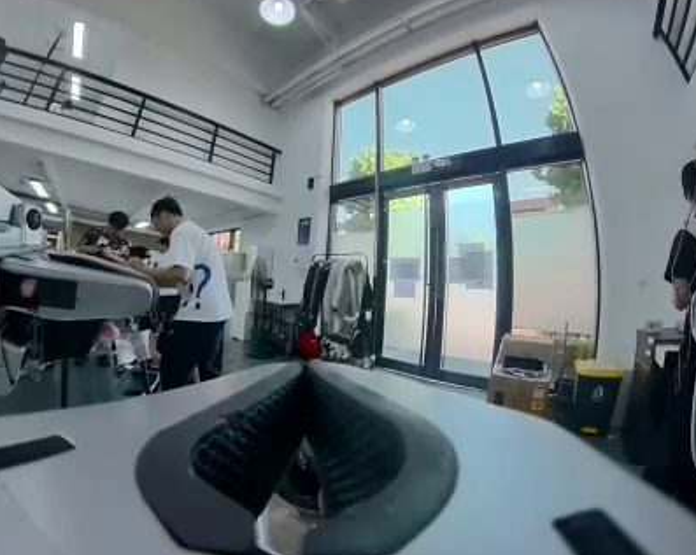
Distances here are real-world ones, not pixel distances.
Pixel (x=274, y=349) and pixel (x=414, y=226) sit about 3.31 metres from each other.
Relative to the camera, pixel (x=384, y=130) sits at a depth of 4.47 metres.
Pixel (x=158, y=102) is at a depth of 3.42 metres.
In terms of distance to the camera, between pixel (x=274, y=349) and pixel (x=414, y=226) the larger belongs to pixel (x=274, y=349).
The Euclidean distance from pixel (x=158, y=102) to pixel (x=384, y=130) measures 4.34 metres.
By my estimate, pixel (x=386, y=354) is 4.40 metres from the camera.
